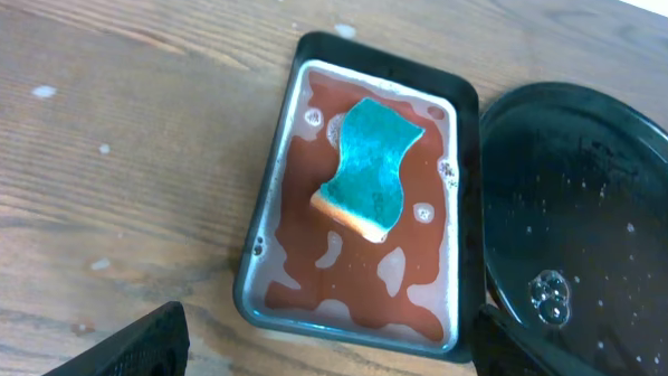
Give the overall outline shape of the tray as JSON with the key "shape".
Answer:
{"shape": "rounded rectangle"}
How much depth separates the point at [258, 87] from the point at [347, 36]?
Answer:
~0.061 meters
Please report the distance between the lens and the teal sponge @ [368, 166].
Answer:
~0.306 meters
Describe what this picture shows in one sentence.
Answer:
A teal sponge with a pale edge sits in a wet, reddish-brown tray with a dark rim, on a wooden surface beside a dark round container, with dark gripper tips at the bottom edge.
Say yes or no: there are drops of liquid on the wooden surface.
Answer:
Yes, there are drops.
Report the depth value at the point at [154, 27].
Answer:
~0.347 meters
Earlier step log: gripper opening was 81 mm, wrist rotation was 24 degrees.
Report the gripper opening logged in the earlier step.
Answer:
The gripper opening was 81 mm.
